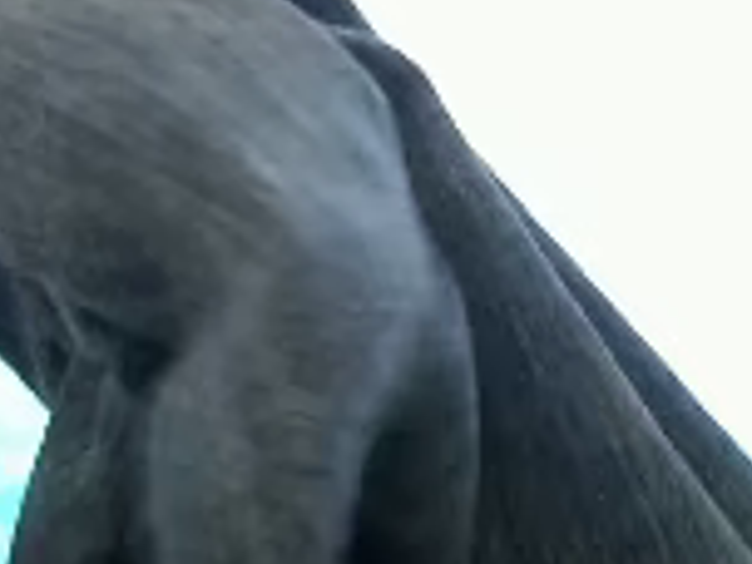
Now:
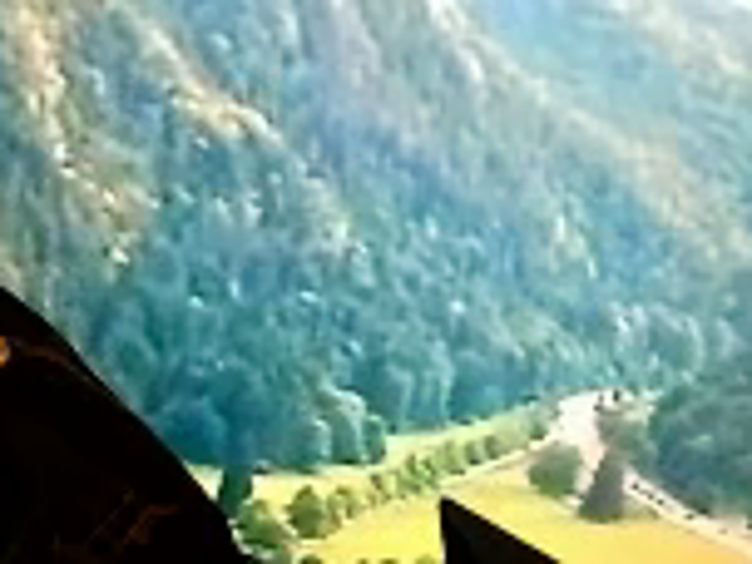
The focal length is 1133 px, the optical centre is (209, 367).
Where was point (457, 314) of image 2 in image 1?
out of view
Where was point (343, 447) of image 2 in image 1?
out of view
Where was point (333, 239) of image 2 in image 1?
out of view
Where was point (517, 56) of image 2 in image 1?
out of view
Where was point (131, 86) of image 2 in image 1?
out of view
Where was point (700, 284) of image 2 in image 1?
out of view
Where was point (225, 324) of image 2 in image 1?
out of view
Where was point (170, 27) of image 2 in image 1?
out of view
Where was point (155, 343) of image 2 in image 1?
out of view
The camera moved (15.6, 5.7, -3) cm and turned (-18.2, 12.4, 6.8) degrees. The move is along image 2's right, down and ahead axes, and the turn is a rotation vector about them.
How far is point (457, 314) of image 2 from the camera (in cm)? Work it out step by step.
Same point in image 1: out of view, so can't triangulate
Estimated depth ≈ 27.4 cm
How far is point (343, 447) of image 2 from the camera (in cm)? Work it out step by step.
Same point in image 1: out of view, so can't triangulate
Estimated depth ≈ 27.1 cm
